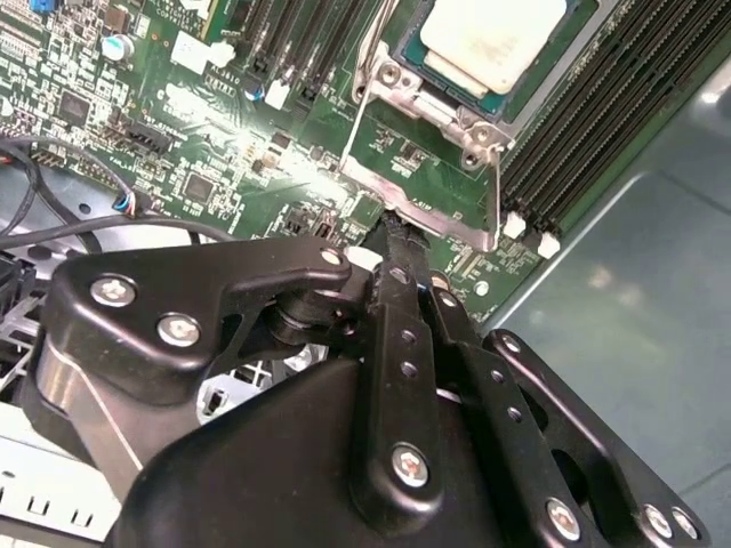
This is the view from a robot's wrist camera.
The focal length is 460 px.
**Question:** The cover seen at (434, 111) further away than the surface at (635, 510)? (yes/no)
**Answer:** yes

**Question:** From where this photo was taken, how far away is the surface at (54, 258)? Tell me briefly.
**Answer:** Roughly 242 mm.

**Question:** The surface at (19, 251) and the surface at (608, 335): which of them is farther from the lens? Answer in a sentence.
**Answer:** The surface at (19, 251) is the more distant one.

**Question:** So how far away from us is the surface at (238, 281) in this picture? Answer in a sentence.
**Answer:** It's roughly 87 mm from the lens.

